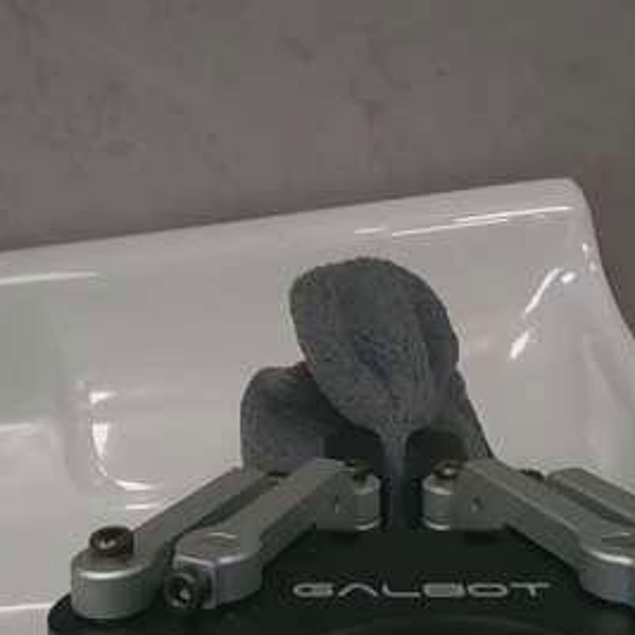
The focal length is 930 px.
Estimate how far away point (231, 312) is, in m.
0.376
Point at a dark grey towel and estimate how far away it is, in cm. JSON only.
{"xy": [379, 341], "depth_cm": 20.7}
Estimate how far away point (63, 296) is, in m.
0.373
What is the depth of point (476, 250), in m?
0.378
